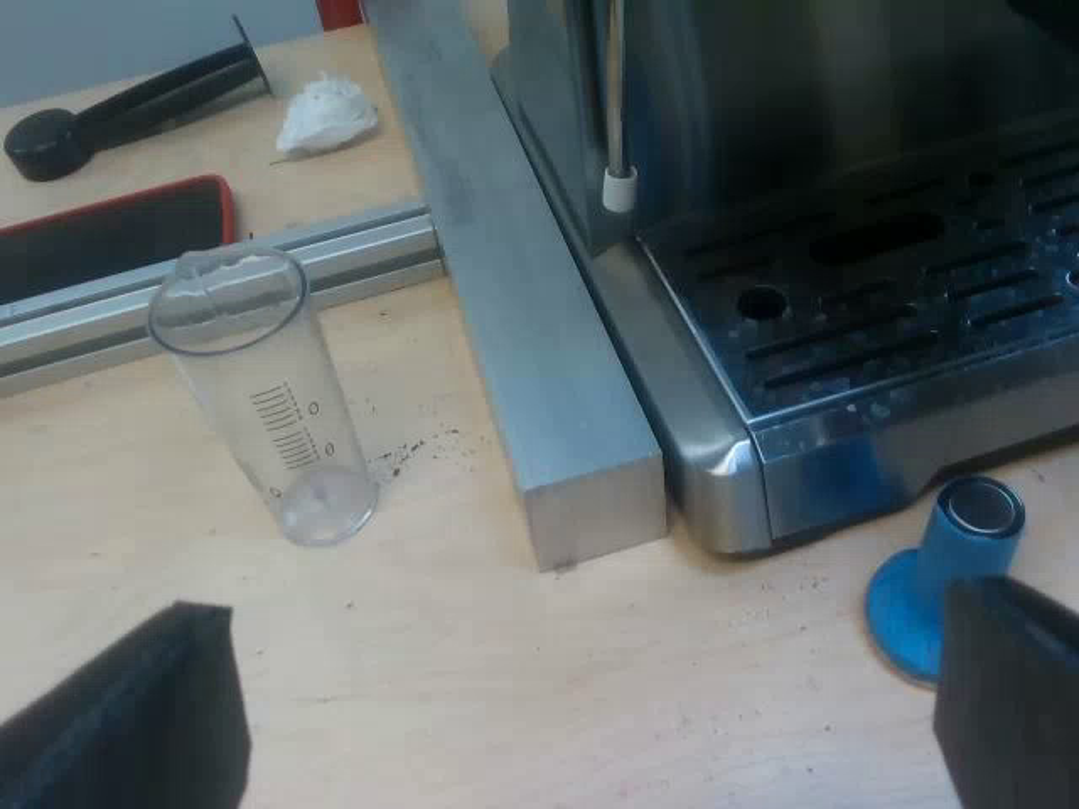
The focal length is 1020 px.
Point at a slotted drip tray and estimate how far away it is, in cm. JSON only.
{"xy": [894, 287], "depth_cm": 39.0}
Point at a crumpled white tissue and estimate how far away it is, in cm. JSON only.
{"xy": [329, 115], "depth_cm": 58.5}
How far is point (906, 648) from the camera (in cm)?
34.0
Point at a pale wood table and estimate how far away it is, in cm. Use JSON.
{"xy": [422, 641], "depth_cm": 37.8}
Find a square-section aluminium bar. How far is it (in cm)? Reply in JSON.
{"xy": [523, 337], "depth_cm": 40.5}
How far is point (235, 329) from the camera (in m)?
0.372
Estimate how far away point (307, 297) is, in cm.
34.1
